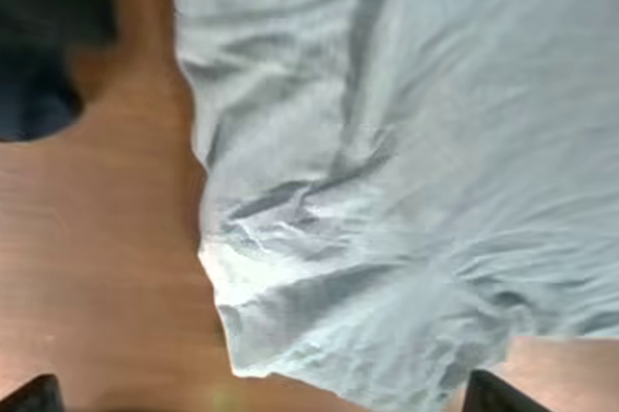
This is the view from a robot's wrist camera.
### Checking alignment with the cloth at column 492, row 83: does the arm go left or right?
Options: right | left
right

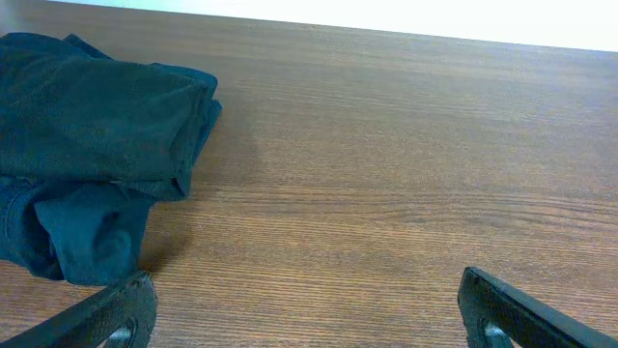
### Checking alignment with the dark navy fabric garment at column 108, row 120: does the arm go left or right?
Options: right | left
left

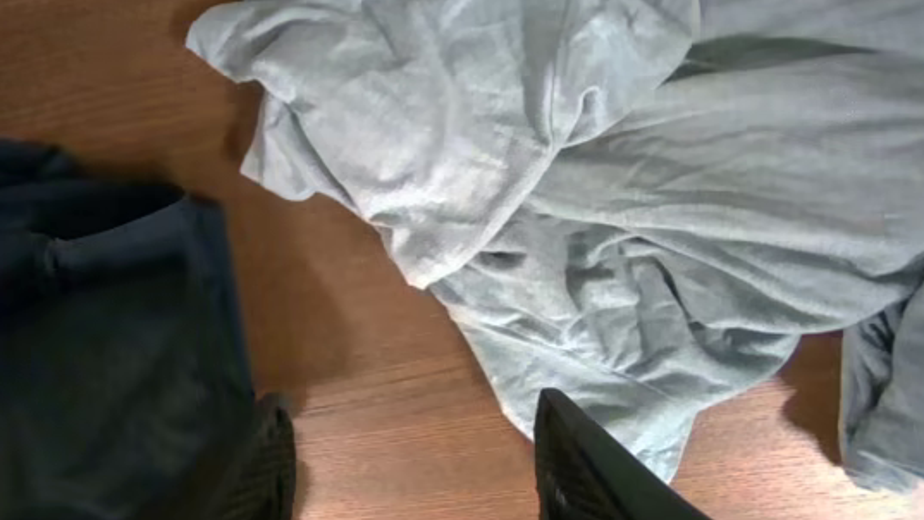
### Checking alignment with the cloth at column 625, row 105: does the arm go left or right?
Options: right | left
right

